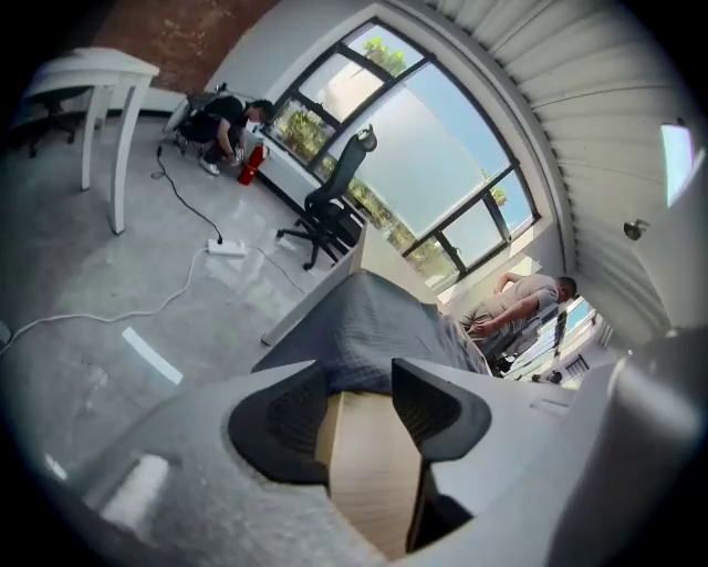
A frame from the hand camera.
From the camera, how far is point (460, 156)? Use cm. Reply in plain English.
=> The estimated depth of point (460, 156) from the camera is 155.7 cm.
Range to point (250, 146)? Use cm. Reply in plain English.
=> From where the picture was taken, point (250, 146) is about 129.7 cm away.
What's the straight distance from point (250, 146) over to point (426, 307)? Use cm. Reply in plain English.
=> The Euclidean distance from point (250, 146) to point (426, 307) measures 214.3 cm.
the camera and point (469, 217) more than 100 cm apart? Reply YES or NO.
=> YES
